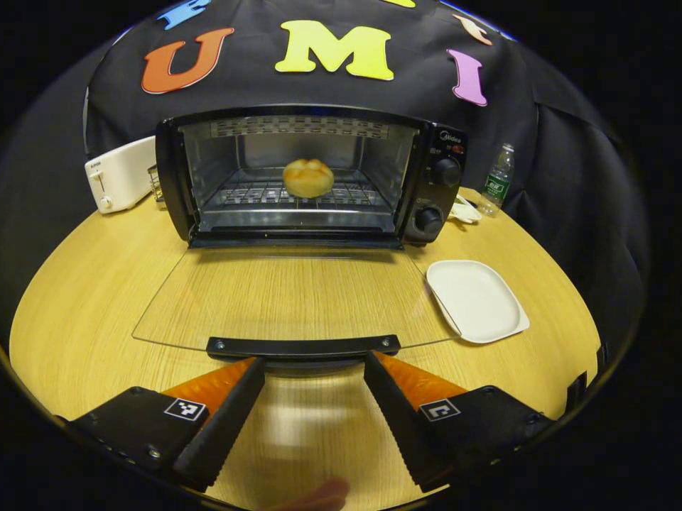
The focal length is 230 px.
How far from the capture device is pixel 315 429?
0.118 meters

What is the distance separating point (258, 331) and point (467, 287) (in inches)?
9.73

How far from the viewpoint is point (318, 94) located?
0.437 metres

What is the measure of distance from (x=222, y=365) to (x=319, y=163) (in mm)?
267

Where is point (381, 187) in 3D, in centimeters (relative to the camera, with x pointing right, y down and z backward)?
(5.7, -10.7, -30.0)

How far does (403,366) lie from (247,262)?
0.686ft

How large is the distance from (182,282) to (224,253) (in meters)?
0.068

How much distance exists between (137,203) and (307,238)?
43.1 centimetres

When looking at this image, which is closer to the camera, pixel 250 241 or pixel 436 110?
pixel 250 241

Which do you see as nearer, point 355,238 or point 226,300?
point 226,300

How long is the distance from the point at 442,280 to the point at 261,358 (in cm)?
22.2

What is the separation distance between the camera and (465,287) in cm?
25.4

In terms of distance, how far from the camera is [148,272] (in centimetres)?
20.7

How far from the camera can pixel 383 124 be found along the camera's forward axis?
0.599 feet

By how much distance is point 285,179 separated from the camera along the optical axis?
0.838 feet

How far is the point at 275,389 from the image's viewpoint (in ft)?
0.463

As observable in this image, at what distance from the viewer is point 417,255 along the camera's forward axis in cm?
29.7

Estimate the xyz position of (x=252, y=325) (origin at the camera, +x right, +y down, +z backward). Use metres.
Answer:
(-0.079, 0.072, -0.185)

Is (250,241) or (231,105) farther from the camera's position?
(231,105)

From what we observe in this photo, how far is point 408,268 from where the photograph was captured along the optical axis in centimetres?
27.3

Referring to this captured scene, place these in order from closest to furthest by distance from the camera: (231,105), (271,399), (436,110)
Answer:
(271,399)
(231,105)
(436,110)

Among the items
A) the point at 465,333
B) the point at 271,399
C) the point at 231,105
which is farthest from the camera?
the point at 231,105

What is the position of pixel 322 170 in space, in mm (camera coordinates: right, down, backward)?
(-20, -117, -257)
